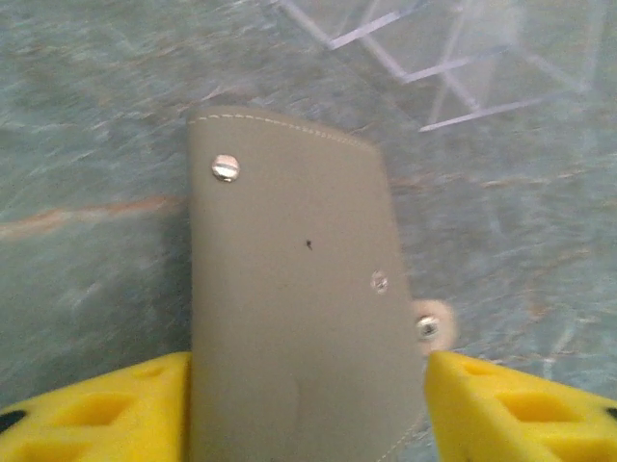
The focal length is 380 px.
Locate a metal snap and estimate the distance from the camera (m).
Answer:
(225, 168), 0.100 m

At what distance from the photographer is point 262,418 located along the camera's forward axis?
88 mm

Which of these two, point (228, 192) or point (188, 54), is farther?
point (188, 54)

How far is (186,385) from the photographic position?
0.279 ft

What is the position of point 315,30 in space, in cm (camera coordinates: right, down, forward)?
(0.2, -9.1, 17.2)

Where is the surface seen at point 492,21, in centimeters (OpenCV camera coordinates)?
(11.2, -12.9, 23.3)

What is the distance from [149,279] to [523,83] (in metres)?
0.24

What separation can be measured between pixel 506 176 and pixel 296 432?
181 mm

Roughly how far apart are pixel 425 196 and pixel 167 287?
122 millimetres

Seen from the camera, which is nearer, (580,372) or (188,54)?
(188,54)

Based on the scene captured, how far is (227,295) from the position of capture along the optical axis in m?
0.09

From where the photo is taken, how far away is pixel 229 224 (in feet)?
0.32

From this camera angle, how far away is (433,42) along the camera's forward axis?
0.20m

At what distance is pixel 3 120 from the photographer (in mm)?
113

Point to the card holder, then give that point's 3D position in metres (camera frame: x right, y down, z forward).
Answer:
(289,269), at (-0.006, 0.012, 0.105)

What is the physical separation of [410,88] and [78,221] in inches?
6.26

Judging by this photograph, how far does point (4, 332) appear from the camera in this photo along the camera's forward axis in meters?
0.10

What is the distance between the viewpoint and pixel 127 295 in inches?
4.68

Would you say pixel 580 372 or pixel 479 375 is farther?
pixel 580 372
